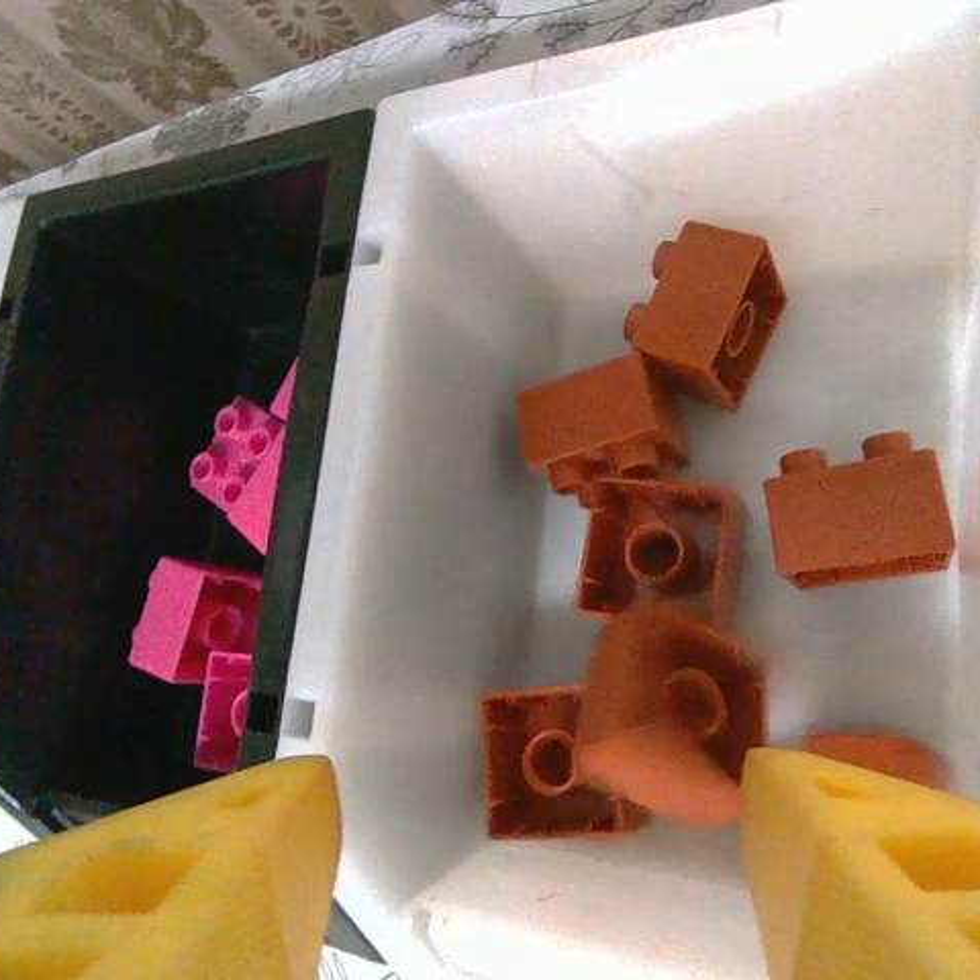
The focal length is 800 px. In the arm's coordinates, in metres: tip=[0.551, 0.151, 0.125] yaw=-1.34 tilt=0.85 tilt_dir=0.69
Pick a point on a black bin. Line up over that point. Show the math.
Black bin: pixel (119, 307)
Spot straight below the gripper: (659, 774)
Gap right in the image ≈ -0.155 m
Gap up in the image ≈ 0.127 m
Image right, in the arm's axes = (cos(yaw), sin(yaw)) = (cos(-1.34), sin(-1.34)) = (0.229, -0.973)
Image up, in the arm's axes = (-sin(yaw), cos(yaw)) = (0.973, 0.229)
Move = gap right × image right + gap up × image up = -0.155 × (0.229, -0.973) + 0.127 × (0.973, 0.229) = (0.088, 0.180) m
Goal = tip + move = (0.551, 0.151) + (0.088, 0.180) = (0.639, 0.331) m
Length of the move = √(0.088² + 0.180²) = 0.200 m
Already lined up (within 0.02 m)? 0.200 ≥ 0.02, so no
